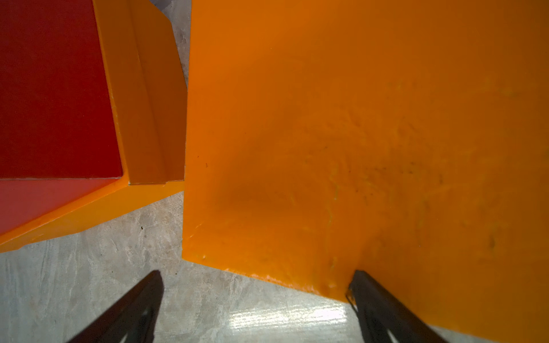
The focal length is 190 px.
The gap between the jaw tips and the loose orange lidded cardboard shoebox at (356, 118) is about 9.3 centimeters.
